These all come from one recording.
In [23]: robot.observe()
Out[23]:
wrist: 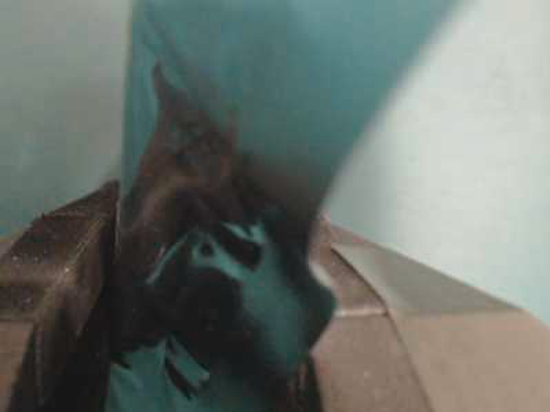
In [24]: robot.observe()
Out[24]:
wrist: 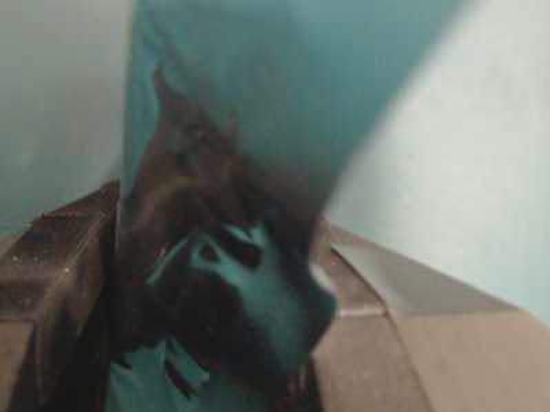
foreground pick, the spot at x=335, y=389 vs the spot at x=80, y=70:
the spot at x=335, y=389
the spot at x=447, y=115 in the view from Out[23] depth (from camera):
18.5 cm
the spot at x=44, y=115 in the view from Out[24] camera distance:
16.8 cm
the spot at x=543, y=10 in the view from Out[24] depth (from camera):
19.9 cm
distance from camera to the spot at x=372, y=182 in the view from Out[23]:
17.7 cm
